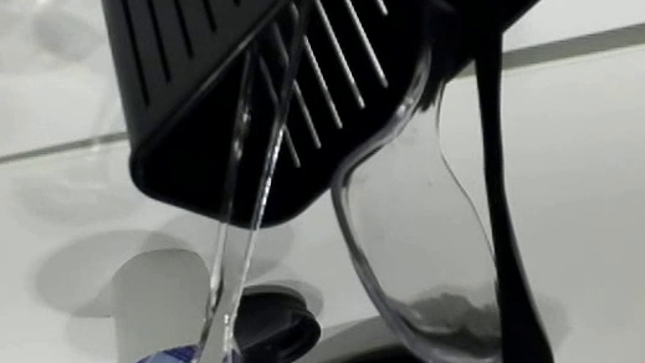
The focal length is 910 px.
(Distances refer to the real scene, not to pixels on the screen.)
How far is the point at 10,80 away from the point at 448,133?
223 millimetres

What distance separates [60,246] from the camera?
467mm

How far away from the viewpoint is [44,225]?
0.450 metres

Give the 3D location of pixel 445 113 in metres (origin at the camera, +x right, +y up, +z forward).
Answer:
(0.064, 0.034, 0.474)

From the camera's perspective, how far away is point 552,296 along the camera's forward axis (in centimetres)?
70.0

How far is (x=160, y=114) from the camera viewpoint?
0.255 m

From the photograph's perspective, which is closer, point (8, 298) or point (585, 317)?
point (8, 298)

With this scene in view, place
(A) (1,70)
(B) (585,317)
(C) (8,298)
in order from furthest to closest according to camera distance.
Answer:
(B) (585,317)
(C) (8,298)
(A) (1,70)

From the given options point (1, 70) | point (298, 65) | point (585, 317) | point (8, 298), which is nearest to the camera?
point (298, 65)

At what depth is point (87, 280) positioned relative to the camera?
499mm

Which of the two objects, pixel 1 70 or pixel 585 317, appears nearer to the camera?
pixel 1 70

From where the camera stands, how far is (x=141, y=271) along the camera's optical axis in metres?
0.494

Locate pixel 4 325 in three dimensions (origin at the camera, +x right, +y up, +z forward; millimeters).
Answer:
(-177, -81, 509)

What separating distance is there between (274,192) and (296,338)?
0.314 metres

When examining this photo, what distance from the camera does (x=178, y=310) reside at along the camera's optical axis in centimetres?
47.4

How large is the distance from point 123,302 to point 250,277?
8.4 cm

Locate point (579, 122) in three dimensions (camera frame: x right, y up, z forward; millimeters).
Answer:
(145, 33, 517)

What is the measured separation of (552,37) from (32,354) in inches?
13.60

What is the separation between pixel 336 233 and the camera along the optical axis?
0.535m

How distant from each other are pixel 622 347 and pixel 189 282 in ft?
1.671

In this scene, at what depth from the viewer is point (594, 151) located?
54.6 centimetres
